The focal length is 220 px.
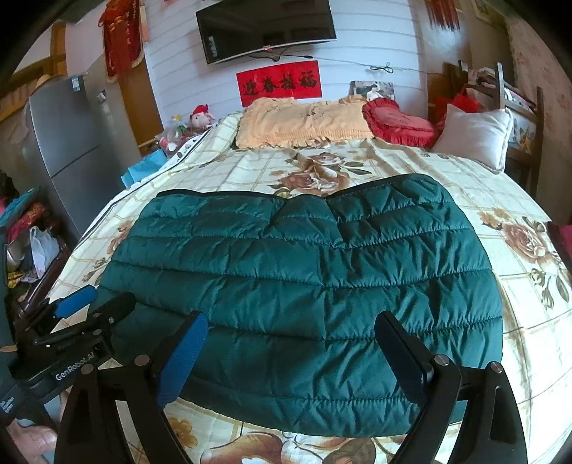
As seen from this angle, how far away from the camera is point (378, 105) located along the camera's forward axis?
3.053ft

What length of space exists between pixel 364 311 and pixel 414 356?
80 millimetres

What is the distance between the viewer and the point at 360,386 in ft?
0.388

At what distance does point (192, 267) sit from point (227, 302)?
54 millimetres

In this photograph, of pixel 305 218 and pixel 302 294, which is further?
pixel 305 218

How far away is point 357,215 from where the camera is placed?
22.5cm

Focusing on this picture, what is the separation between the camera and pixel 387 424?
0.349 feet

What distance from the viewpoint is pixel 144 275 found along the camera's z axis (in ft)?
0.643

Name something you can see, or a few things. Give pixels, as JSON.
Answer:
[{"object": "wooden chair", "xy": [508, 100]}]

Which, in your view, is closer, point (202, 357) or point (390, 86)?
point (202, 357)

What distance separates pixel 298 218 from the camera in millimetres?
220

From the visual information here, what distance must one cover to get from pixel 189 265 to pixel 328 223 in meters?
0.140

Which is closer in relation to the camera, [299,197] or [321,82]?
[299,197]

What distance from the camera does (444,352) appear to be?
11.2 cm

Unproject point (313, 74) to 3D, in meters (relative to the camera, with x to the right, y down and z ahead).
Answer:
(0.145, -1.017, 0.945)

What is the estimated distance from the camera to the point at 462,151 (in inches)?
23.20

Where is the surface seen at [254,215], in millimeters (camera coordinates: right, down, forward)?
(-37, -41, 236)

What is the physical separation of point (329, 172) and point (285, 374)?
17.78 inches
